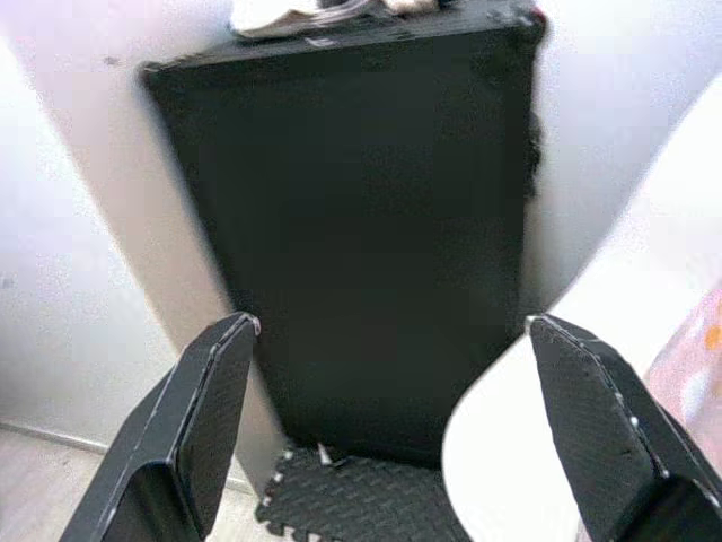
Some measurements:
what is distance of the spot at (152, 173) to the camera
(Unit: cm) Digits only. 58.2
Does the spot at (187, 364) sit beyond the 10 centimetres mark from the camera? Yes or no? No
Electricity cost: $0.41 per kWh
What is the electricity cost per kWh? $0.41 per kWh
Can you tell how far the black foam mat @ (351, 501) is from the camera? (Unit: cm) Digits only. 89.0
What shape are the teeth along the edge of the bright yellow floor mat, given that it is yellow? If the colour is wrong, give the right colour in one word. Black
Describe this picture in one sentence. Two dark gripper fingers reach toward a large black box-like object standing against pale walls, with a textured dark mat on the floor below and a smooth white curved object on the right.
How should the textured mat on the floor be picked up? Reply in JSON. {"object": "textured floor mat", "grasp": "pinch a free edge", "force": "gentle", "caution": "clear anything resting on it before lifting"}
